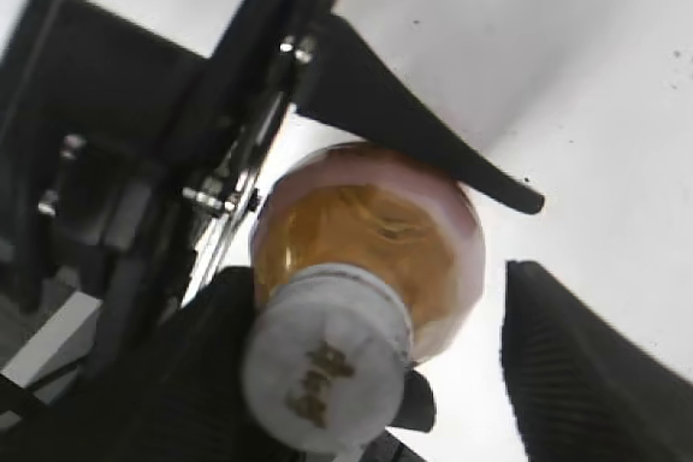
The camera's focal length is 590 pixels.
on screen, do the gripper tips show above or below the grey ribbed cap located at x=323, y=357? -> In the image, the gripper tips are above the grey ribbed cap located at x=323, y=357.
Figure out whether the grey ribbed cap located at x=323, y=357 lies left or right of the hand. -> Confirmed: left.
